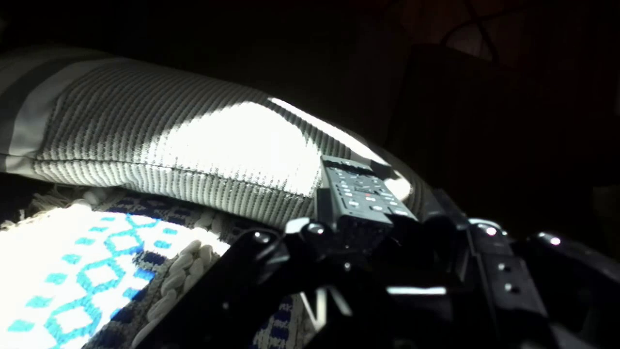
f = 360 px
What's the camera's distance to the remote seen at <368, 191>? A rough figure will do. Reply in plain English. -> The depth at the remote seen at <368, 191> is 20 centimeters.
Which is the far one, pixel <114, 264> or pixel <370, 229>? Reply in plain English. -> Of pixel <114, 264> and pixel <370, 229>, the one sitting further away is pixel <114, 264>.
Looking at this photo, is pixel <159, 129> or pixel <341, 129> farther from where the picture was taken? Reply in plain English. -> Of pixel <159, 129> and pixel <341, 129>, the more distant from the viewpoint is pixel <341, 129>.
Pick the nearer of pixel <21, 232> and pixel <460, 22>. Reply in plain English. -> Checking pixel <21, 232> against pixel <460, 22>, the one with less depth is pixel <21, 232>.
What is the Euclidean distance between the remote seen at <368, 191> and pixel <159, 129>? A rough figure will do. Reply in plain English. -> Going straight from the remote seen at <368, 191> to pixel <159, 129> covers 25 centimeters.
